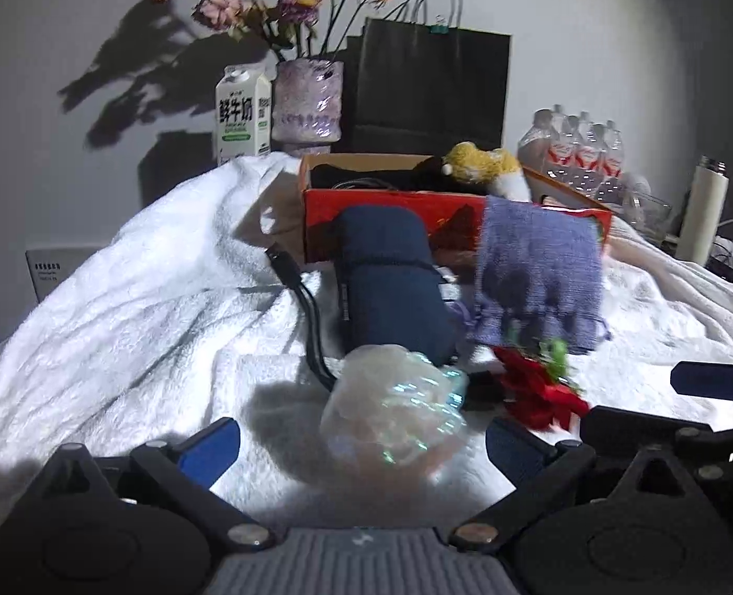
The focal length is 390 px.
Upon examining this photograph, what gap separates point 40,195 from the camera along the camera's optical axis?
0.777m

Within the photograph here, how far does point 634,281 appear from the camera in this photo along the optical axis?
1.215ft

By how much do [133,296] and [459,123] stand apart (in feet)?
1.804

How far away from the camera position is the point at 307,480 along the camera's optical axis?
0.518 feet

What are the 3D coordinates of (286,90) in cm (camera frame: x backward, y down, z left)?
(-57.8, -34.6, 13.1)

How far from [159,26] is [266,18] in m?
0.315

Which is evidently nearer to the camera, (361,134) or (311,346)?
(311,346)

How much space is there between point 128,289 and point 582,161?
0.773m

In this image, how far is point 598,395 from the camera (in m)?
0.210

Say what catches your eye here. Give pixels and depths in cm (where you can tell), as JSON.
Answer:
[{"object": "white towel", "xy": [133, 315], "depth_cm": 25.7}, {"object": "navy pouch", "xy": [390, 283], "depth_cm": 24.5}, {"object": "white flask", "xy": [706, 210]}, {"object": "iridescent crumpled wrap", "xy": [395, 419], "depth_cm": 14.3}, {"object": "black cable", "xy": [306, 309]}]

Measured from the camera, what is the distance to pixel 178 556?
4.6cm

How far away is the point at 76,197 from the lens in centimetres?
78.4

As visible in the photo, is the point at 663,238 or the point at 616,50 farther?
the point at 616,50

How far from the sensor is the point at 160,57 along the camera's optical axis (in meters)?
0.640

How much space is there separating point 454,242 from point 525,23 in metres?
0.589

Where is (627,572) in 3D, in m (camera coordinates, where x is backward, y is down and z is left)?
(-0.038, 0.041, -0.040)

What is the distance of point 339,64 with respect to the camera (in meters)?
0.574

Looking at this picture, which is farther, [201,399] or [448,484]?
[201,399]
